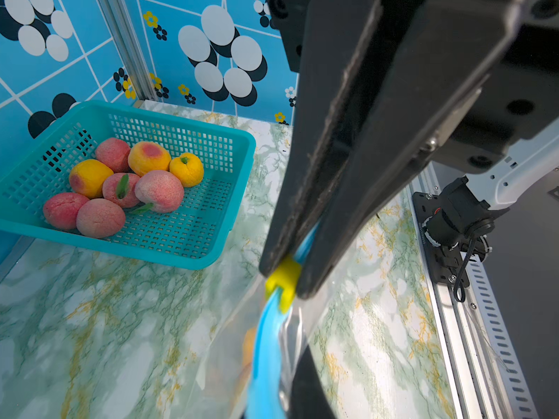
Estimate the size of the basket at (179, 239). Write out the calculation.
Real span ≈ 35.0 cm
Edges: (22, 159), (239, 205)
Span in the image = √((239 − 22)² + (205 − 159)²) = 222 px
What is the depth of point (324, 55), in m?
0.064
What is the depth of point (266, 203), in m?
0.506
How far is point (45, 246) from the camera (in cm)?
40.4
